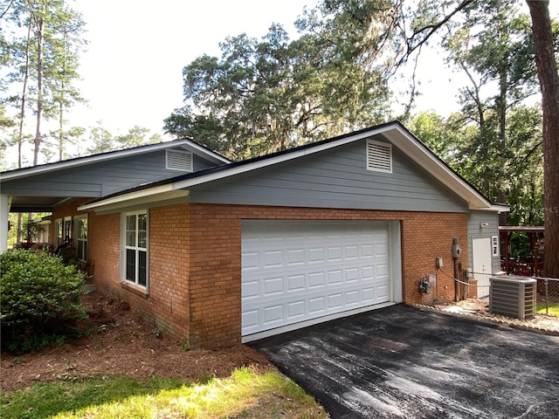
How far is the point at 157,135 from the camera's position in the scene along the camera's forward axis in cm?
4944

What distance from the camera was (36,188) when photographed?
9125mm

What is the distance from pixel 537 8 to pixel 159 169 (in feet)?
43.8

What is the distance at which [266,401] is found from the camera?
388cm

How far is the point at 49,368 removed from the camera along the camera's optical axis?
15.0ft

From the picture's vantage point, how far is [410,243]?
876 centimetres

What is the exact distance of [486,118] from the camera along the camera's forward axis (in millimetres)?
23156

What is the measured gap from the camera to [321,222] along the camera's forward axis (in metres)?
7.34

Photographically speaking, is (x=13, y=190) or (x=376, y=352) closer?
(x=376, y=352)

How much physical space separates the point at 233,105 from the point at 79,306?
60.9 ft

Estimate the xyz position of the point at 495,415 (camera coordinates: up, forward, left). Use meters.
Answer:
(-2.27, 3.64, -2.38)

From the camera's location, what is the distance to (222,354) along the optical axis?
517cm

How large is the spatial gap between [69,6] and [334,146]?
26.0 meters

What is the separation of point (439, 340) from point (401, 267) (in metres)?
2.69

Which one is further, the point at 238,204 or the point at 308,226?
the point at 308,226

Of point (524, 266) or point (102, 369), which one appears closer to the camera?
point (102, 369)

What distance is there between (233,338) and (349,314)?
3.11m

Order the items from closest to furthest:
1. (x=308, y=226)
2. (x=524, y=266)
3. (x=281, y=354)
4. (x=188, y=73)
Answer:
(x=281, y=354), (x=308, y=226), (x=524, y=266), (x=188, y=73)

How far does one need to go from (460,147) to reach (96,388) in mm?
24685

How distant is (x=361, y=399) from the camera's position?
3.97m

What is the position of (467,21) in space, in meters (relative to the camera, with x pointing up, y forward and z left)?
(7.51, 13.19, -7.51)

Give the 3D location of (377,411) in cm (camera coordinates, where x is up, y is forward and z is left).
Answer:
(-226, 369, -110)

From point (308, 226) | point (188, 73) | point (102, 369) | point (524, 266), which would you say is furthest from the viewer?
point (188, 73)
